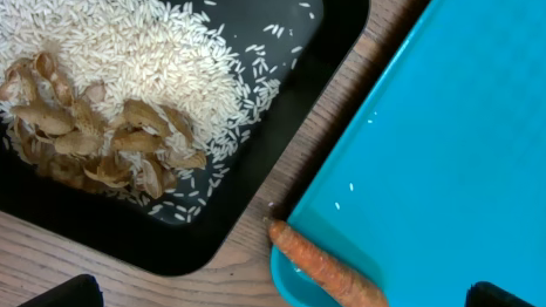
In this image, the depth of pixel x=57, y=53 is roughly 196 millimeters.
Pixel x=73, y=113 is at a depth of 200 millimeters.
Seen from the camera, pixel x=353, y=28 lies at a depth of 192 millimeters.
The distance separating pixel x=353, y=28 and pixel x=57, y=53 is roughly 150 millimeters.
